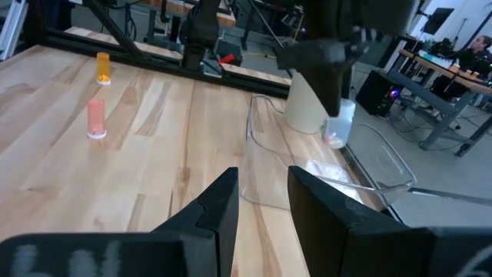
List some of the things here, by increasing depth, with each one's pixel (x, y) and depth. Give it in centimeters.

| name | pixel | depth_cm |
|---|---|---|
| clear plastic bin | [369, 171] | 48.8 |
| black computer tower | [379, 91] | 333.1 |
| black monitor | [433, 23] | 345.4 |

